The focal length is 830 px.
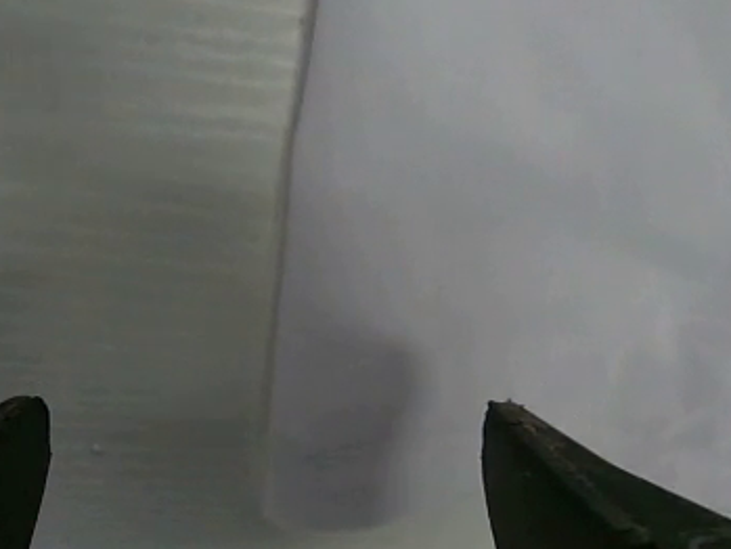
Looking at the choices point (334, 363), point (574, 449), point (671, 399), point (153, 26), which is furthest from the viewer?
point (671, 399)

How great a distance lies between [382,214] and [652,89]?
2.35 inches

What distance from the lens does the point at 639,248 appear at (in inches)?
7.46

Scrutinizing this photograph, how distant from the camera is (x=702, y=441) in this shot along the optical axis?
224 millimetres

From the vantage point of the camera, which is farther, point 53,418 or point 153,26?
point 53,418

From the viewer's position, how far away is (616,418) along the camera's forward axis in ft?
0.69

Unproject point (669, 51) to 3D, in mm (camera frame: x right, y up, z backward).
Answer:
(59, 44, -170)

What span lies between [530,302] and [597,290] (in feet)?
0.05

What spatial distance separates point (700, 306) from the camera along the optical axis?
203 mm

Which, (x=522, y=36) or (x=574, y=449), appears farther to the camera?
(x=522, y=36)

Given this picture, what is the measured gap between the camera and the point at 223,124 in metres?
0.15

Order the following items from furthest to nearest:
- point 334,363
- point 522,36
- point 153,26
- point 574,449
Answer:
point 334,363 > point 522,36 > point 153,26 > point 574,449

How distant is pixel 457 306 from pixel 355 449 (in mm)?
42

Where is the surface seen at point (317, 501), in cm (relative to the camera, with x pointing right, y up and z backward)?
(-1.2, -5.5, -19.6)

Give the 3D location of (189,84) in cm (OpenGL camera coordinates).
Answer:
(-3.1, 3.3, -14.5)

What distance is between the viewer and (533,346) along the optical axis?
194mm

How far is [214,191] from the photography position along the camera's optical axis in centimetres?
15.5

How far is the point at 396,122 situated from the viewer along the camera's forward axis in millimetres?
159

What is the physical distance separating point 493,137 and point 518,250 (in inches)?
1.06

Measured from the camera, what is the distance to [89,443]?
17.1 cm

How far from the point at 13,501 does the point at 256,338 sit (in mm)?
61

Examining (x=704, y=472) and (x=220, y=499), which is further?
(x=704, y=472)

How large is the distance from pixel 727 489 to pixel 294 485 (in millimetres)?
127
